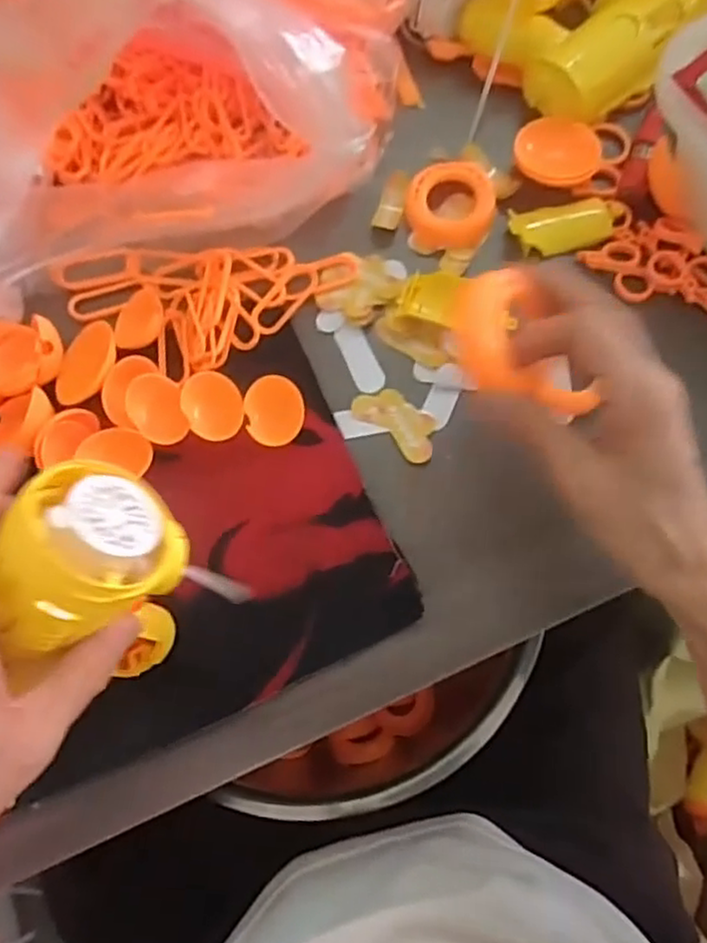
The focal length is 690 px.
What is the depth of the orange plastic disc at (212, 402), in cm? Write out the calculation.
Edges: (213, 371), (213, 442)
Actual size ≈ 4.2 cm
Size in the image = 442 − 371 = 71 px
Distance = focal length × actual size / size in the image = 690 × 4.2 / 71 = 40.8 cm
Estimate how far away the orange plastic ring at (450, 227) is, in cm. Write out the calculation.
Edges: (450, 160), (450, 250)
Actual size ≈ 5.9 cm
Size in the image = 250 − 160 = 90 px
Distance = focal length × actual size / size in the image = 690 × 5.9 / 90 = 45.2 cm
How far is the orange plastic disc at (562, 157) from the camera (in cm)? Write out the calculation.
Edges: (513, 153), (602, 153)
Actual size ≈ 5.8 cm
Size in the image = 602 − 513 = 89 px
Distance = focal length × actual size / size in the image = 690 × 5.8 / 89 = 45.0 cm
